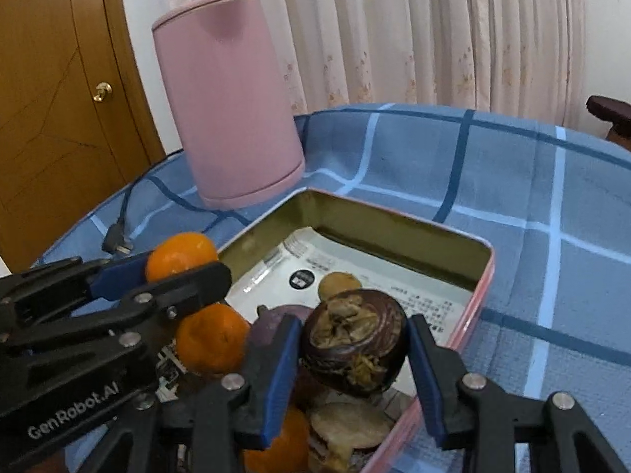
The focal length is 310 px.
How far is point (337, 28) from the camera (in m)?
0.800
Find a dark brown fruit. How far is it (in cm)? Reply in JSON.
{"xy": [353, 338], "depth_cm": 10.2}
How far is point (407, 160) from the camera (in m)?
0.309
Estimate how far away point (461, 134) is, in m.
0.288
